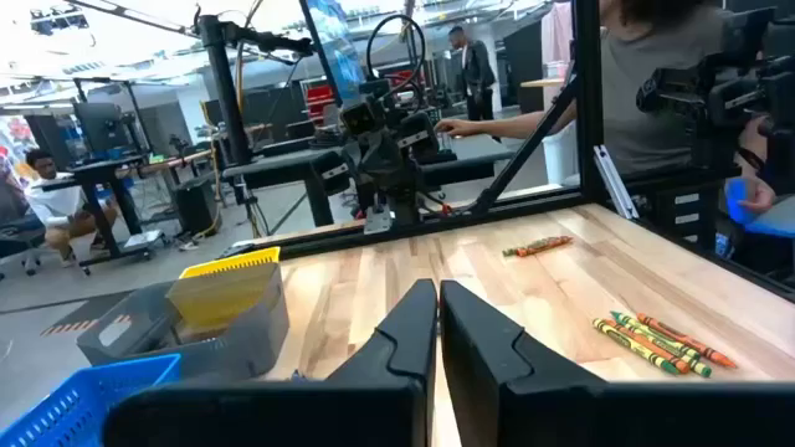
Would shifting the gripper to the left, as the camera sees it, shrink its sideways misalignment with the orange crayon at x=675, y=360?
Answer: No.
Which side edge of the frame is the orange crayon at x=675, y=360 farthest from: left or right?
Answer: Left.
